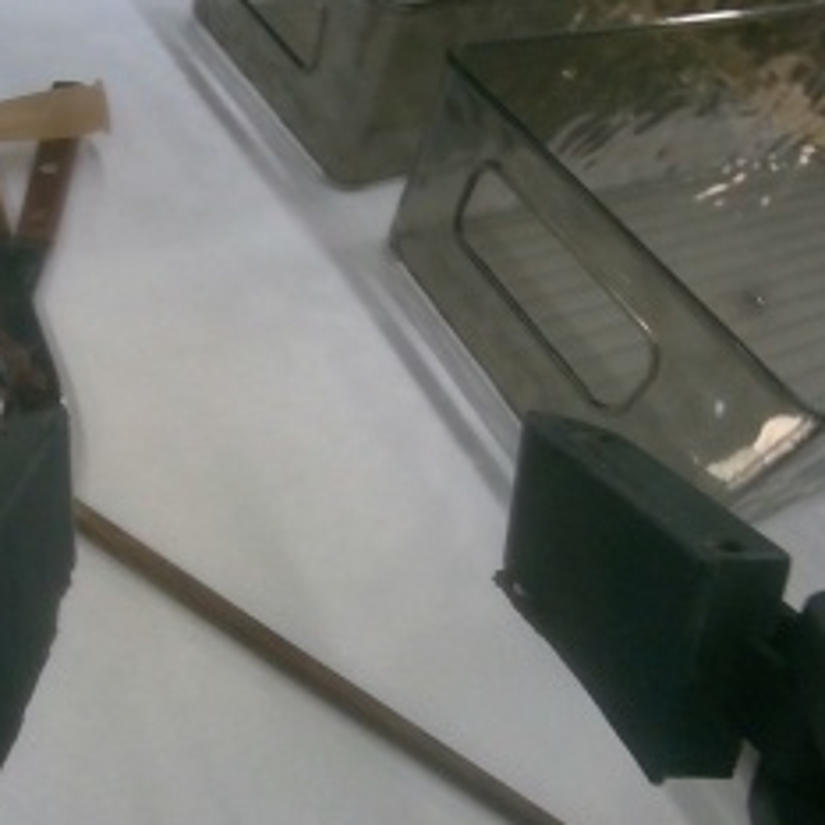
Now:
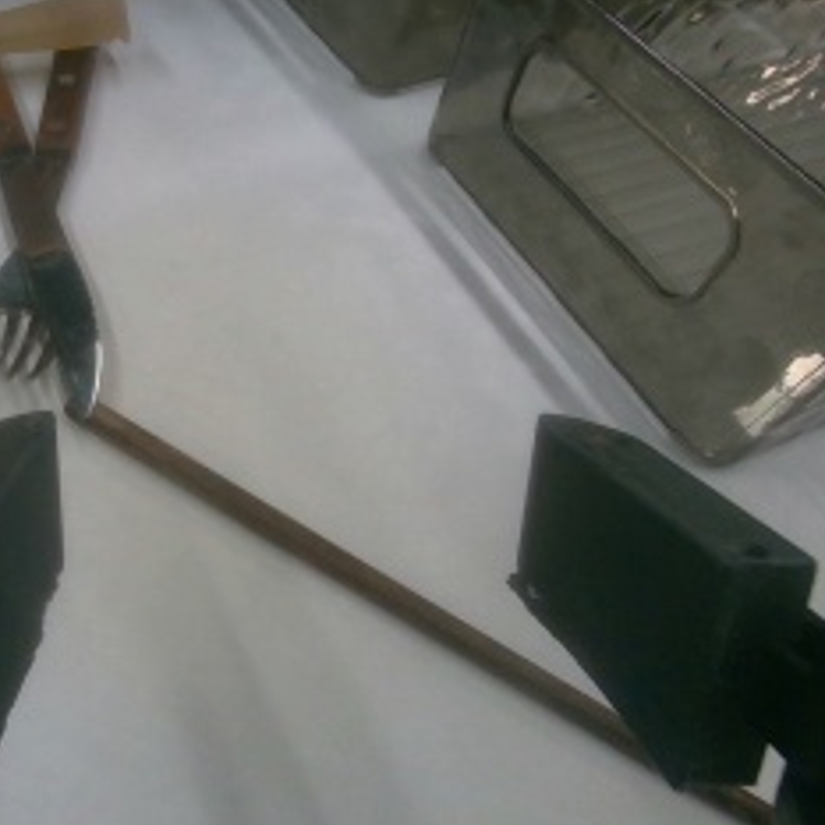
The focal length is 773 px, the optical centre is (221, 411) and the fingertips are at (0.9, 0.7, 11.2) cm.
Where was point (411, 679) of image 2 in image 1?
[346, 768]
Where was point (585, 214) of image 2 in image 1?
[524, 320]
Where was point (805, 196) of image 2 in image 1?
[711, 332]
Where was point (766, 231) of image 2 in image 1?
[680, 357]
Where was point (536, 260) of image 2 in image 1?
[483, 357]
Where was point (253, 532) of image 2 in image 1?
[204, 620]
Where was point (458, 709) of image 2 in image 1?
[389, 799]
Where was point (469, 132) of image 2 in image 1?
[425, 231]
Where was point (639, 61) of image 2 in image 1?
[568, 190]
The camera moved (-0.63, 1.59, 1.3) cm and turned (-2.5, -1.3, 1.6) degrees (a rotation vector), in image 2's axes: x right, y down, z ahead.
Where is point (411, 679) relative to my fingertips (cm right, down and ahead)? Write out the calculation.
Match in image 1: (346, 768)
Lens distortion: small
With the camera's turn undone = (346, 768) rotated by (2.5, 1.3, -1.6) degrees = (371, 725)
Parallax in y = 725 - 679 = 46 px
Pixels from centre = 725 - 411 = 314 px
Depth = (focal length * move down - pixels from centre * move ahead) / parallax = (773 * 1.59 - 314 * 1.3) / 46 = (1229.07 - 408.2) / 46 = 820.87 / 46 = 17.8 cm
Right of the camera = (x - centre x) * depth / focal length = (411 - 221) * 17.8 / 773 = 4.4 cm
Down from the camera = (y - centre y) * depth / focal length = (679 - 411) * 17.8 / 773 = 6.2 cm
From the fingertips = (right, down, depth) - fingertips = (4.4, 6.2, 17.8) - (0.9, 0.7, 11.2) = (3.5, 5.5, 6.6) cm
Between the fingers? no
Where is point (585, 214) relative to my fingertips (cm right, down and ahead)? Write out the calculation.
Match in image 1: (524, 320)
Lens distortion: small
With the camera's turn undone = (524, 320) rotated by (2.5, 1.3, -1.6) degrees = (543, 276)
Parallax in y = 276 - 214 = 62 px
Pixels from centre = 276 - 411 = -135 px
Depth = (focal length * move down - pixels from centre * move ahead) / parallax = (773 * 1.59 - (-135) * 1.3) / 62 = (1229.07 - (-175.5)) / 62 = 1404.57 / 62 = 22.7 cm
Right of the camera = (x - centre x) * depth / focal length = (585 - 221) * 22.7 / 773 = 10.7 cm
Down from the camera = (y - centre y) * depth / focal length = (214 - 411) * 22.7 / 773 = -5.8 cm
From the fingertips = (right, down, depth) - fingertips = (10.7, -5.8, 22.7) - (0.9, 0.7, 11.2) = (9.8, -6.5, 11.5) cm
Between the fingers? no
